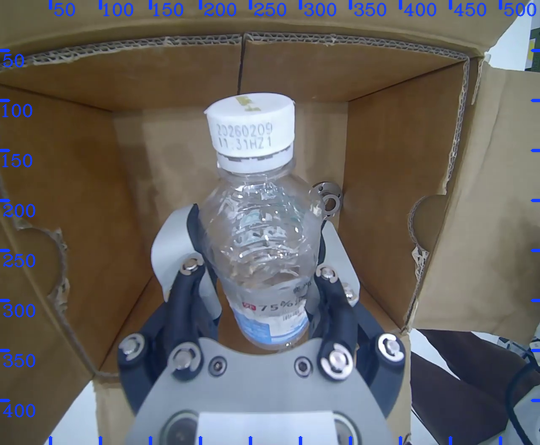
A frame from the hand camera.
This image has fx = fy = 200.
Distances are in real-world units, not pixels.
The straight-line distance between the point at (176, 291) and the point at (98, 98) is 0.200 metres.
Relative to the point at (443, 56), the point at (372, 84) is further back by 0.063 metres.
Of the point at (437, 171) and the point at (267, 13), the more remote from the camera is the point at (437, 171).
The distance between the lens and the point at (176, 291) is 0.083 metres.
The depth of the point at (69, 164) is 0.161 metres.
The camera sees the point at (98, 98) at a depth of 0.169 metres.
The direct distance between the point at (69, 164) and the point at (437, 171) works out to 0.302 metres.
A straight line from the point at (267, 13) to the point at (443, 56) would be 0.118 metres long.
